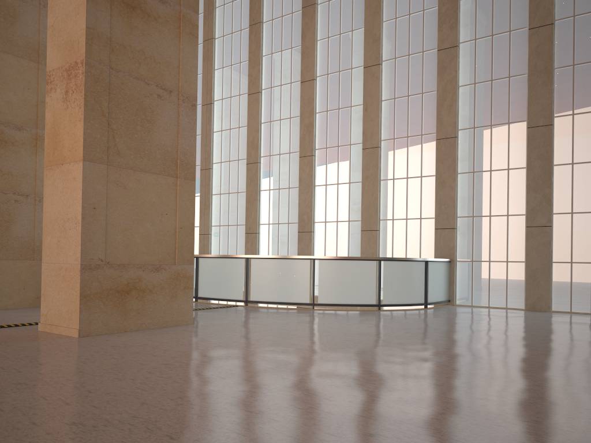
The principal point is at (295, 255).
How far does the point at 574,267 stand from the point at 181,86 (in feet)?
45.5

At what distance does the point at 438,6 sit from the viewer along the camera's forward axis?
2003 centimetres

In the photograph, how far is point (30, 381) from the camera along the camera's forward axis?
6.49 m

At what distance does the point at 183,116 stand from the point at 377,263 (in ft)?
38.0

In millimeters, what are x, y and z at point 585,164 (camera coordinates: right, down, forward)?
(9708, -3024, 17096)

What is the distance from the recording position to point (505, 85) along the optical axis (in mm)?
18633

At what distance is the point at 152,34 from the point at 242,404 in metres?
9.29

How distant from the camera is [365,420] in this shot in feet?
16.9

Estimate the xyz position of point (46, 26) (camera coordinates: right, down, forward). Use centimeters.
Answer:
(-792, -726, 1625)

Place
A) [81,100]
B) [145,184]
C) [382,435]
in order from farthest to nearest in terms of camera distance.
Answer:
1. [145,184]
2. [81,100]
3. [382,435]

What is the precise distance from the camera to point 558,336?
11.5m

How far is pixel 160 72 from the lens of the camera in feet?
38.5

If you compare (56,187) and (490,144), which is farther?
(490,144)

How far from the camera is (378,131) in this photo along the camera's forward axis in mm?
21447

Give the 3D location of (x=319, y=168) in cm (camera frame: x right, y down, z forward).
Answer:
(109, -394, 2333)

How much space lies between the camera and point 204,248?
2738cm

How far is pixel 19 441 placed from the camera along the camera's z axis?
4.38 metres

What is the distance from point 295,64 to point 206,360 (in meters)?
19.5

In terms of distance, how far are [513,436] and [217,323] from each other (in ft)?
29.4

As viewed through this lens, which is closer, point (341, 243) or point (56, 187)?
point (56, 187)

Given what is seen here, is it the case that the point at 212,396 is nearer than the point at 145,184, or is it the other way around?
the point at 212,396

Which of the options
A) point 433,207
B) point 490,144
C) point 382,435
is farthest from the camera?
point 433,207

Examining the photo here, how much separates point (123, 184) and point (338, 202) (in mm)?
13024
